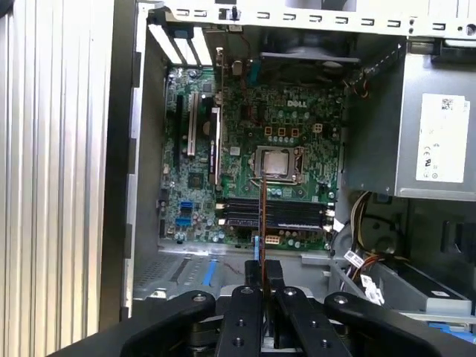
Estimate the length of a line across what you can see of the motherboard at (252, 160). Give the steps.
Real size ≈ 24.3 cm
Opposite edges: (163, 153), (337, 167)
Apparent size = √((337 − 163)² + (167 − 153)²) = 175 px
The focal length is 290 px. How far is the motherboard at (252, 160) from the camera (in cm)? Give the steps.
Distance = focal length × real size ÷ apparent size = 290 × 24.3 ÷ 175 = 40.3 cm
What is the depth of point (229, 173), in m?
0.410
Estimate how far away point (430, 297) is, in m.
0.270
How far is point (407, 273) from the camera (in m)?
0.337
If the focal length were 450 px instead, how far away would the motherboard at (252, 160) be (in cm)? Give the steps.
Distance = focal length × real size ÷ apparent size = 450 × 24.3 ÷ 175 = 62.5 cm
